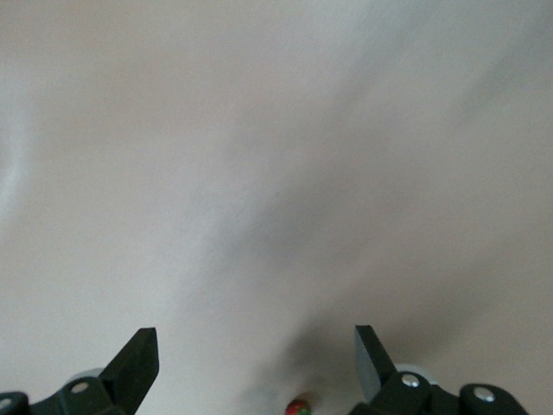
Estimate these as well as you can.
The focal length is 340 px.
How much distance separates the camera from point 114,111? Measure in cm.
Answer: 30.0 cm
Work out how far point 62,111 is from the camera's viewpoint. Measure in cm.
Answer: 30.8 cm
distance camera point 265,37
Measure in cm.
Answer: 25.7 cm
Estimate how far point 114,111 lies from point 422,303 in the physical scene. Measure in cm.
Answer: 34.3 cm
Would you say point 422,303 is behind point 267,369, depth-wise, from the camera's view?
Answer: no
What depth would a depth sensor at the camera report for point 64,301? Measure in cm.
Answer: 40.0 cm
